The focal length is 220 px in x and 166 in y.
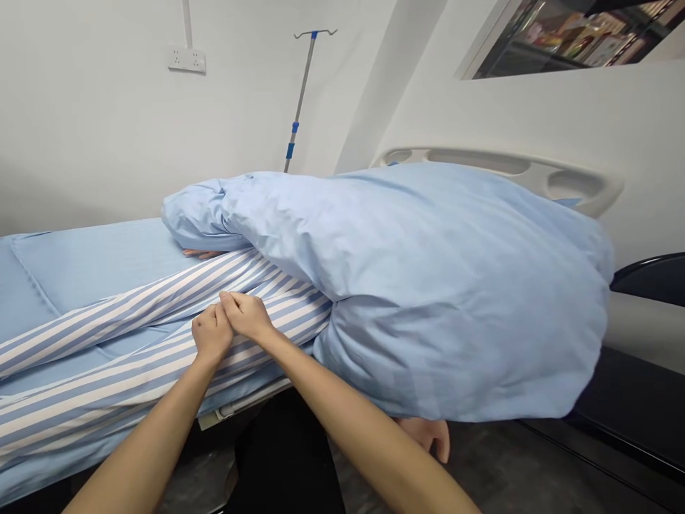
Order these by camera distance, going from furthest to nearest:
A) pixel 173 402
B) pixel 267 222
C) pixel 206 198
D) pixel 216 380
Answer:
pixel 206 198 > pixel 267 222 > pixel 216 380 > pixel 173 402

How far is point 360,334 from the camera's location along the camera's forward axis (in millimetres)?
361

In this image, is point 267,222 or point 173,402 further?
point 267,222

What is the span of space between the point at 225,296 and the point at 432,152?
1412 mm

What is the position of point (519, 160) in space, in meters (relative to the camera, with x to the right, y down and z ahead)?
(0.604, -0.484, 1.187)

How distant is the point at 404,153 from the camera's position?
4.491ft

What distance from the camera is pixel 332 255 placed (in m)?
0.359

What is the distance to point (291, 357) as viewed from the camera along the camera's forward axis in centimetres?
28.9

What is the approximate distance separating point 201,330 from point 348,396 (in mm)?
214

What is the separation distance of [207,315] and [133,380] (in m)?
0.161

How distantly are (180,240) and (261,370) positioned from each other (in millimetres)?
544

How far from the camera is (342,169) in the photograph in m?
1.463

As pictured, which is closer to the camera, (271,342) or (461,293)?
(271,342)

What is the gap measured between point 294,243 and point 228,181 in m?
0.400

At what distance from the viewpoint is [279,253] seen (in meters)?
0.408

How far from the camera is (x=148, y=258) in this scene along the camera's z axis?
557 mm

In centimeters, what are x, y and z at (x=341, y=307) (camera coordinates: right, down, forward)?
(-0.3, 10.5, 37.9)

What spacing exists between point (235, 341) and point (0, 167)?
222.6 cm

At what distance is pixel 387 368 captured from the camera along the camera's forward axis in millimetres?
354

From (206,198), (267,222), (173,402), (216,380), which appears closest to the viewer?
(173,402)

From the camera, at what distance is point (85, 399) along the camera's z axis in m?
0.190

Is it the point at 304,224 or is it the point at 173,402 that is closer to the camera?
the point at 173,402

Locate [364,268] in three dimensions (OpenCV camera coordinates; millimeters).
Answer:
(26, 20, 348)
